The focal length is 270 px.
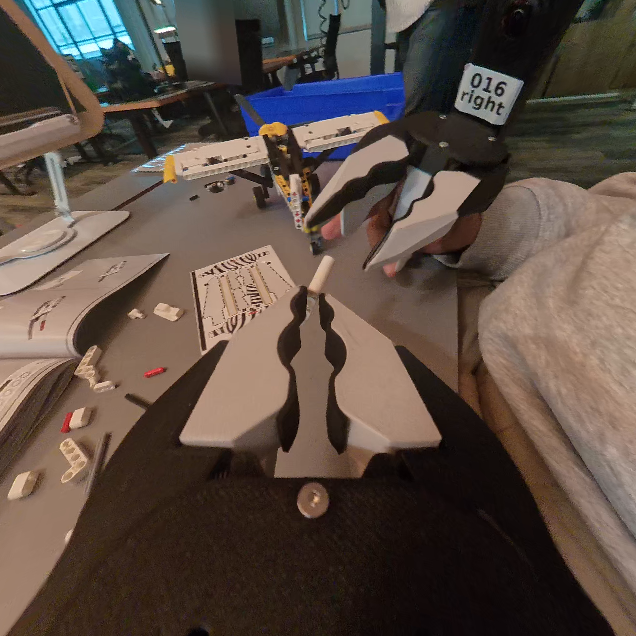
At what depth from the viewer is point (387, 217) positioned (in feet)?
0.807

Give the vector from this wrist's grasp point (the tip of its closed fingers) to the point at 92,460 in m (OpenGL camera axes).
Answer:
(-0.152, -0.111, -0.028)

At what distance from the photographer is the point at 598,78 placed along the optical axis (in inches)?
116.35

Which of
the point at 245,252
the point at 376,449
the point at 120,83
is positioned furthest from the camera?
the point at 120,83

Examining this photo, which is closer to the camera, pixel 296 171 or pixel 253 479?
pixel 253 479

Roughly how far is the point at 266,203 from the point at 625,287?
42.3cm

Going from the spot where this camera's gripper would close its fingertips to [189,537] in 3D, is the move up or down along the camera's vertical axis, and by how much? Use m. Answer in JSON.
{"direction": "down", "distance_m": 0.052}

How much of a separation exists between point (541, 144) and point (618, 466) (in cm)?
319.6

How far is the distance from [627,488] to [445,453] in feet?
0.391

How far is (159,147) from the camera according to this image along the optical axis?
366.2cm

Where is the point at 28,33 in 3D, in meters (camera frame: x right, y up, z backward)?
(-0.365, 0.359, -0.337)

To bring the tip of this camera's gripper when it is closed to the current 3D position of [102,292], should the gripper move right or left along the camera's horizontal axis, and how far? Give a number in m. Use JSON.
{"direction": "left", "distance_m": 0.226}

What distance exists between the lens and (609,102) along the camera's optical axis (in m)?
2.800

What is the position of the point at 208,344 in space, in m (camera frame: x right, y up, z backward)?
(-0.098, -0.024, -0.238)

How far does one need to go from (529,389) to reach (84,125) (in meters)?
0.599

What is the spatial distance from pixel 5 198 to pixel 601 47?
676.6cm

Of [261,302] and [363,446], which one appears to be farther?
[261,302]

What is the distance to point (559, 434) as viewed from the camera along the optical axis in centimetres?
14.7

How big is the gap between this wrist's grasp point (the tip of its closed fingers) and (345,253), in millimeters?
176

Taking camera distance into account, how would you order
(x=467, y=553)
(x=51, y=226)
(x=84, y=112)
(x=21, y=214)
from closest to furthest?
(x=467, y=553), (x=84, y=112), (x=51, y=226), (x=21, y=214)

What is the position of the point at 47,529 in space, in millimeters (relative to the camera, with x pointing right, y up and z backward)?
(-160, -125, -158)

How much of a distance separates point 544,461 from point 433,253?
0.630ft

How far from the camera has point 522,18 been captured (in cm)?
14.5

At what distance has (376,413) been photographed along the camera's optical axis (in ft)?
0.232

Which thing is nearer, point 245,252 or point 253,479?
point 253,479

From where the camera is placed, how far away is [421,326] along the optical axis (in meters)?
0.227

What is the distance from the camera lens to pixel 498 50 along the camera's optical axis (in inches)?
6.35
